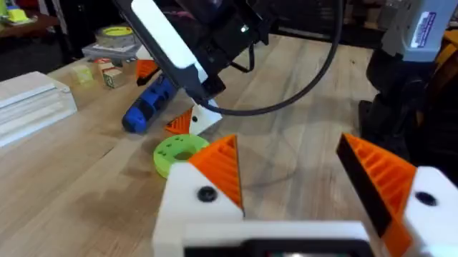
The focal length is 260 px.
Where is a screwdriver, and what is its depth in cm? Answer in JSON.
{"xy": [147, 107], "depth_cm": 45.7}
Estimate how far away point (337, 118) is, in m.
0.513
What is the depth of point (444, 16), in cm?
33.9
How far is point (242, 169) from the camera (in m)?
0.392
